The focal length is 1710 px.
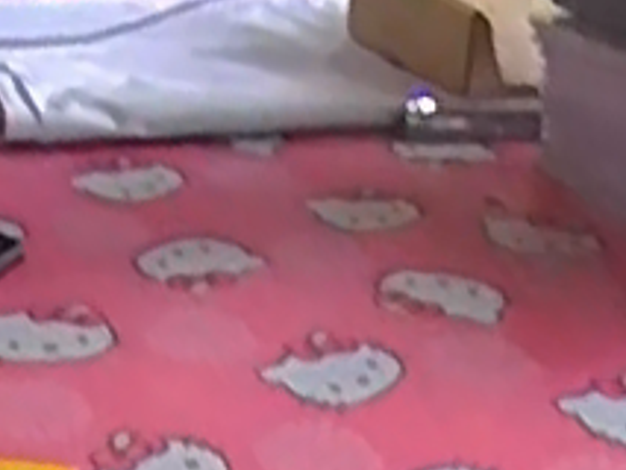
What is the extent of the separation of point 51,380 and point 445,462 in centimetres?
21.6

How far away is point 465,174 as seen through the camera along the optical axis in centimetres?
125.8

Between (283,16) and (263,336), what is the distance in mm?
673

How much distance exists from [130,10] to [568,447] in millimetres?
740

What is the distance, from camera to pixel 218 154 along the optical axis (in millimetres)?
1273

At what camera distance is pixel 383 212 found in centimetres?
117.3

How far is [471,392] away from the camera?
0.940 m

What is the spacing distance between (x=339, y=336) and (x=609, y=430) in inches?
6.77

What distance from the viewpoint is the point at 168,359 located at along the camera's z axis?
94.7 cm

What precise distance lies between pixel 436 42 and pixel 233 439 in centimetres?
71.0

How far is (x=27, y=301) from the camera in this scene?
3.256ft

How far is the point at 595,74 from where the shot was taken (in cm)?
122.6

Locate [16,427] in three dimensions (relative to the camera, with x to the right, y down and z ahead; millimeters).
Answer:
(-148, 96, 852)

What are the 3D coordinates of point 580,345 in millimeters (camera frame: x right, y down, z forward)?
(159, 66, 1014)

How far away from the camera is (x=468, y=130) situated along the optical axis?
1.341 meters

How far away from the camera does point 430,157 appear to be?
4.242 ft

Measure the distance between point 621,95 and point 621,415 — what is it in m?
0.358

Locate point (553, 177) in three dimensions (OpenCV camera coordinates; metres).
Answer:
(0.177, -0.042, 1.252)
